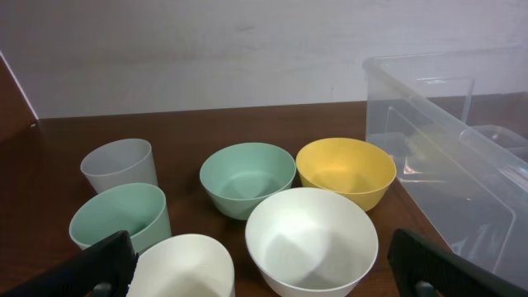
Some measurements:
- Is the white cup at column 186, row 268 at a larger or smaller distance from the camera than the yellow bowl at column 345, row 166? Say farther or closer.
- closer
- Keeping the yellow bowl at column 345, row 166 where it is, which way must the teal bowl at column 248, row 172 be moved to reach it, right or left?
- right
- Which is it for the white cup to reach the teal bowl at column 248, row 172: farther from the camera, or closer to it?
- farther
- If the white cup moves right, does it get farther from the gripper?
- no
